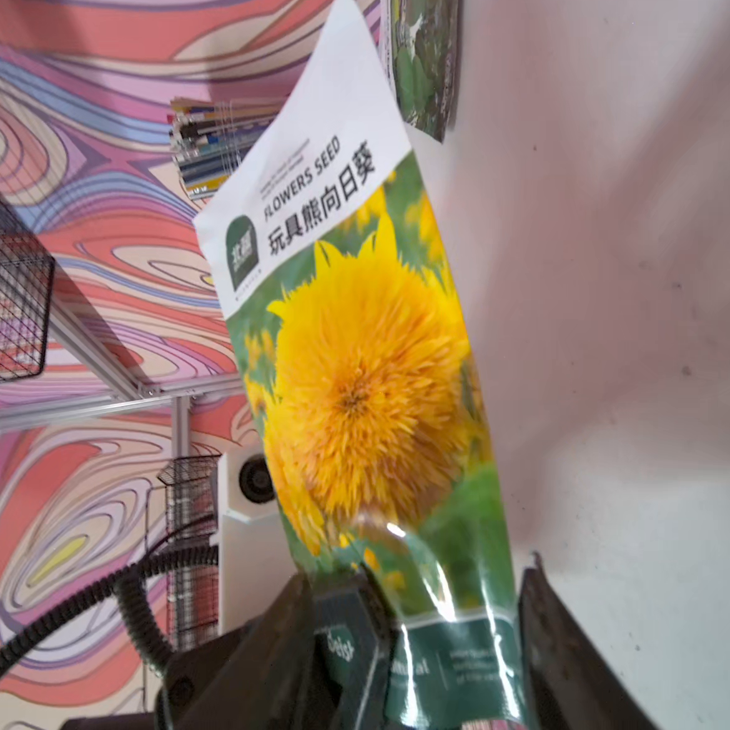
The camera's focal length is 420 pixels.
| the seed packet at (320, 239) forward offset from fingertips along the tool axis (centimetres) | 6.4 |
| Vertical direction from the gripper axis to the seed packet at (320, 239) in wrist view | up |
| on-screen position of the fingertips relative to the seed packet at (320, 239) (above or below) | below |
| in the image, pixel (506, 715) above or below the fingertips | below |
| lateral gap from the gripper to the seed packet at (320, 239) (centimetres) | 3.1 to the left |
